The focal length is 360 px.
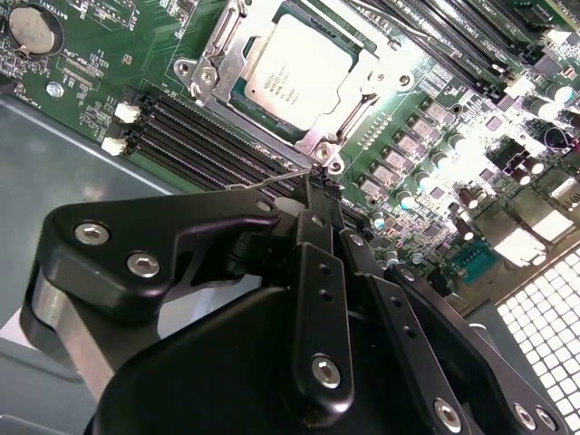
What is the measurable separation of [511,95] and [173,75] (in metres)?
0.161

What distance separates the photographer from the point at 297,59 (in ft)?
0.544

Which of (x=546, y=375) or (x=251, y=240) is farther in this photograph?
(x=546, y=375)

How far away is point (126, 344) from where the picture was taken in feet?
0.215

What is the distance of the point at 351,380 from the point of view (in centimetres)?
6.5

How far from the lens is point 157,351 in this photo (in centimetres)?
6.2

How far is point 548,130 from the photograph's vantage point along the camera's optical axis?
0.168m

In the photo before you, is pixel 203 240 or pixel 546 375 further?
pixel 546 375

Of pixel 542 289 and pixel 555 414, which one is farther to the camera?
pixel 542 289

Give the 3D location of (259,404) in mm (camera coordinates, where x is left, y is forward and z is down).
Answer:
(5, 61, 32)

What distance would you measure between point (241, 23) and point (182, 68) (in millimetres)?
39

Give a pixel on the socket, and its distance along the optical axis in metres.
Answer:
(299, 76), 0.170 metres

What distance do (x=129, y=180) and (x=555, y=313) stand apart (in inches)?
9.09

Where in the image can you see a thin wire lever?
(264, 184)

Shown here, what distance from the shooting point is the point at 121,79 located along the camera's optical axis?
18.1cm

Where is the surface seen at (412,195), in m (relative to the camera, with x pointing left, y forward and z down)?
(-0.072, 0.209, -0.012)

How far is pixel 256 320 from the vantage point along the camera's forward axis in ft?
0.254

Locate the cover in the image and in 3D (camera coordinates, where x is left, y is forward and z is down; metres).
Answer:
(213, 68), at (0.036, 0.172, -0.071)

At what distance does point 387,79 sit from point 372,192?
0.061 metres

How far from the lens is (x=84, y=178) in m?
0.194
